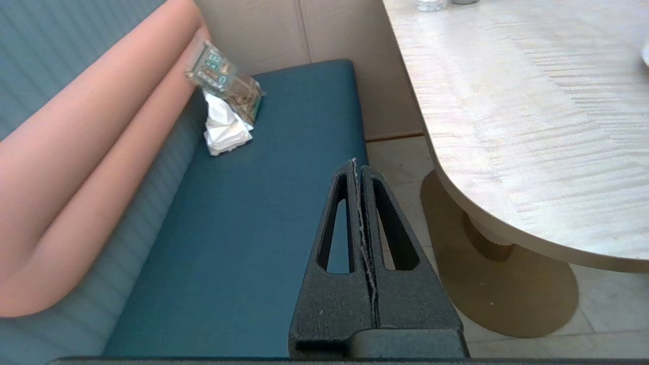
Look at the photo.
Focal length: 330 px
[request] Depth-wise, how much farther is pixel (280, 47) than pixel (115, 266)?
A. 0.45 m B. 0.71 m
[reply] B
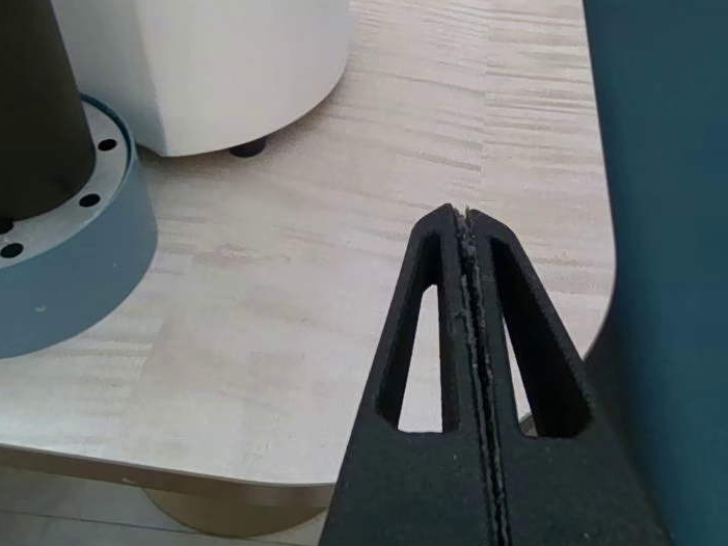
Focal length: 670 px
[request] Depth-wise, how much farther is pixel (401, 72) than pixel (99, 272)?
A. 0.31 m B. 0.14 m
[reply] B
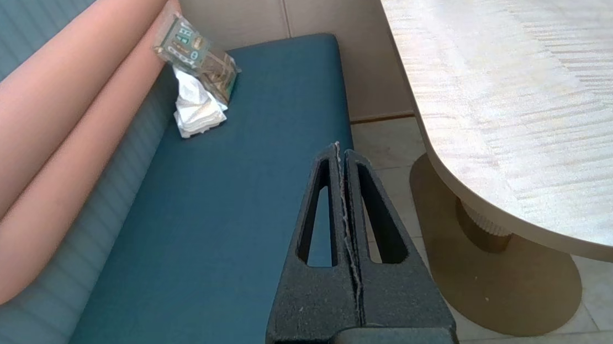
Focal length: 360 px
[request] Depth-wise, how much farther is pixel (153, 13) than pixel (45, 225)?
A. 0.09 m B. 0.04 m C. 0.42 m D. 0.19 m
[reply] C
